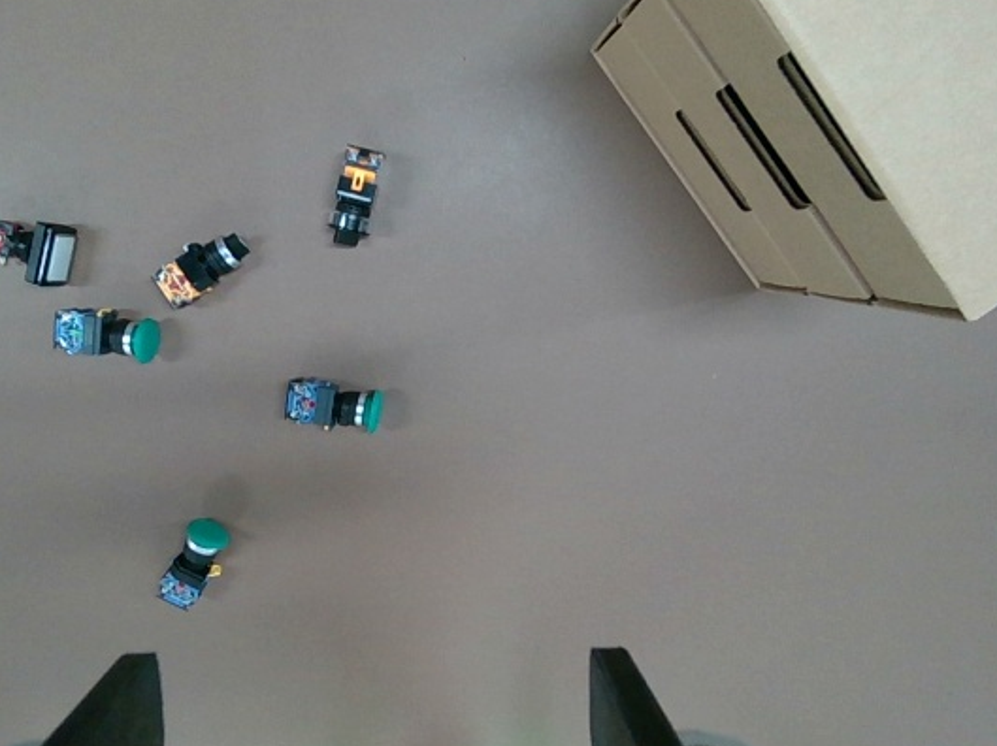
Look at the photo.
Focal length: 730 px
**Question:** For the cardboard box at (824, 91), what's the left/right correction for the gripper?
**Answer:** Right 204 millimeters

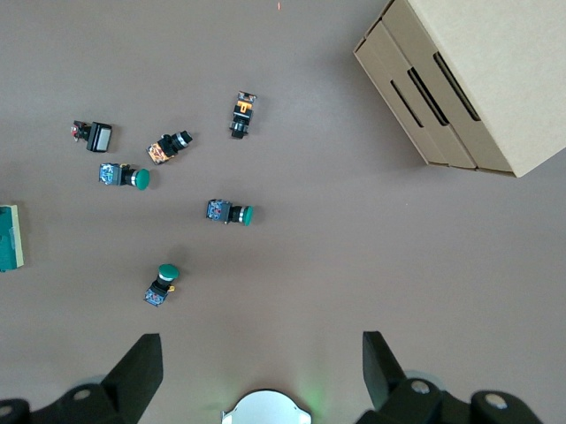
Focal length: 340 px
**Question:** For the cardboard box at (469, 74), what's the left/right correction for the gripper?
**Answer:** Right 206 millimeters

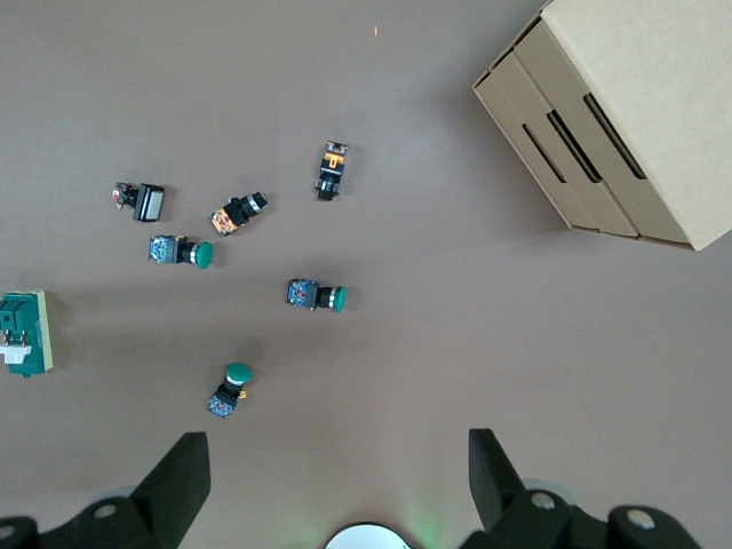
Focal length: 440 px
**Question:** For the cardboard box at (609, 92), what's the left/right correction for the gripper?
**Answer:** Right 207 millimeters

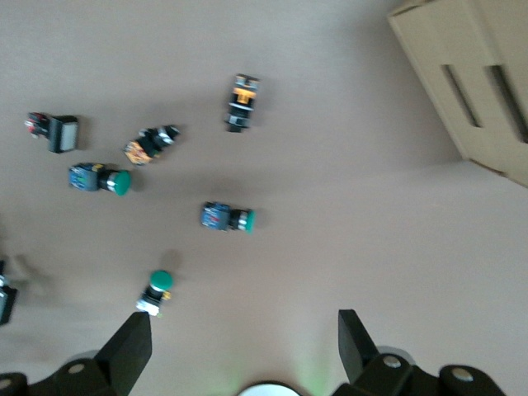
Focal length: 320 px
**Question:** For the cardboard box at (464, 45), what's the left/right correction for the gripper?
**Answer:** Right 200 millimeters

